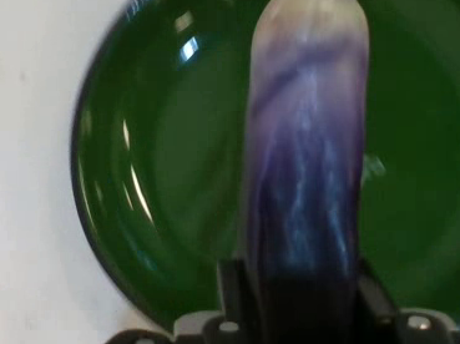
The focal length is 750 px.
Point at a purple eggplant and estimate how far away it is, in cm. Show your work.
Location: (304, 117)
Edge pixels: (245, 150), (361, 155)
Apparent size = √((361 − 245)² + (155 − 150)²) = 116 px
Physical size ≈ 2.4 cm
Depth = focal length × physical size ÷ apparent size = 750 × 2.4 ÷ 116 = 15.5 cm
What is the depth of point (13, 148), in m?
0.421
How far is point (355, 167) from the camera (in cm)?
15.5
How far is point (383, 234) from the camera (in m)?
0.355
